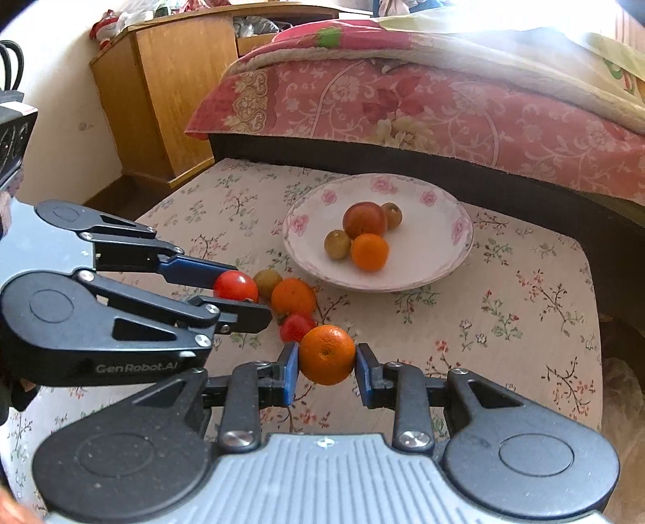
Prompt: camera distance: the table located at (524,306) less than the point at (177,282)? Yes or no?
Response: No

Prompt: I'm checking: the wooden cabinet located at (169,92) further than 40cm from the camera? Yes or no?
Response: Yes

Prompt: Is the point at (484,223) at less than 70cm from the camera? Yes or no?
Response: Yes

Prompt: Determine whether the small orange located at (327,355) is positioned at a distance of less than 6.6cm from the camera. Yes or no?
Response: No

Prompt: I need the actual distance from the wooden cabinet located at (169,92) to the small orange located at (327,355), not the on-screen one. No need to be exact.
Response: 88cm

